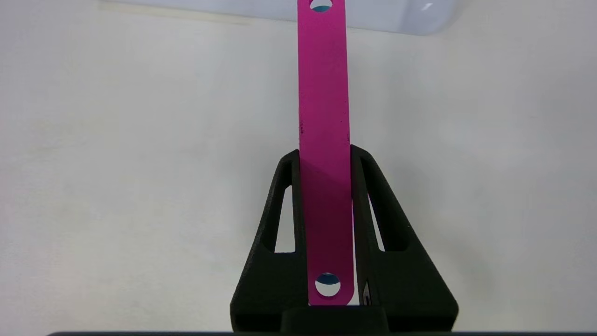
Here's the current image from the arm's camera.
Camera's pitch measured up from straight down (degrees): 8°
